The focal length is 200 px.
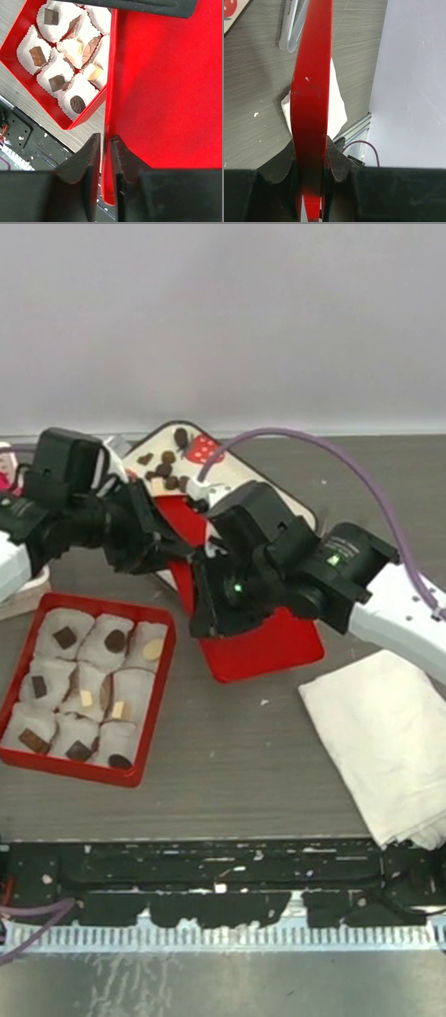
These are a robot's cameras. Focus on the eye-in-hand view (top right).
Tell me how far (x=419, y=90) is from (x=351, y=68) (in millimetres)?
266

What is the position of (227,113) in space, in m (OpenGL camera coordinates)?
(-0.178, -0.004, -0.314)

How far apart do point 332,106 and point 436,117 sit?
1.291 feet

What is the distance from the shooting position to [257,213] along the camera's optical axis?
0.039 m

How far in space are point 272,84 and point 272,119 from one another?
7.6cm

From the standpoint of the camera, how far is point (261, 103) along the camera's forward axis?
0.367m

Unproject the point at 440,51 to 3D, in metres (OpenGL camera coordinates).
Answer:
(0.319, 0.181, -0.641)

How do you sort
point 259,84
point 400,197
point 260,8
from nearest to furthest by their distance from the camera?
1. point 400,197
2. point 260,8
3. point 259,84

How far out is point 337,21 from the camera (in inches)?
18.69

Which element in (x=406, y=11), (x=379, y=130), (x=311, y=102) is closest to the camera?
(x=311, y=102)

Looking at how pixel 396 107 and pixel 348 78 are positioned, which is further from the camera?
pixel 396 107

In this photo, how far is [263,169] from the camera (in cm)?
7.8

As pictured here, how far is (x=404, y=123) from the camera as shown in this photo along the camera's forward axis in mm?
786

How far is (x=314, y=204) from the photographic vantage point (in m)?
0.116

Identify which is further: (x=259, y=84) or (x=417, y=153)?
(x=417, y=153)

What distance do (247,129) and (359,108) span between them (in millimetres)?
472

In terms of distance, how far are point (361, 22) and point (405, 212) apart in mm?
603

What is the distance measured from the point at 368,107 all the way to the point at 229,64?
641 mm

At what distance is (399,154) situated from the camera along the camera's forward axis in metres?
0.841

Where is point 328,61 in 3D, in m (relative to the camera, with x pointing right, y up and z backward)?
(-0.003, 0.019, -0.077)

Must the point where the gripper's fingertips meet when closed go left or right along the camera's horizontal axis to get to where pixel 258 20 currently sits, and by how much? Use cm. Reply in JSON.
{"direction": "left", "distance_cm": 10.3}

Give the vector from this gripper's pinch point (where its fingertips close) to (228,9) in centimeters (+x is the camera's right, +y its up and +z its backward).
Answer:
(-12.7, 15.6, -10.8)

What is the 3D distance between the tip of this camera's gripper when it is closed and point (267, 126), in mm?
278

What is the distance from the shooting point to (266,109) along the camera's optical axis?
0.381 metres

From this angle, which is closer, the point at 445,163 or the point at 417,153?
the point at 445,163

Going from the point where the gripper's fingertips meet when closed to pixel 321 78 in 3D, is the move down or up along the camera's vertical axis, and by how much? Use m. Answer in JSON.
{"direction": "up", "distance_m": 0.031}

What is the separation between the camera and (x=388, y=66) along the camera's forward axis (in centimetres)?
74.1
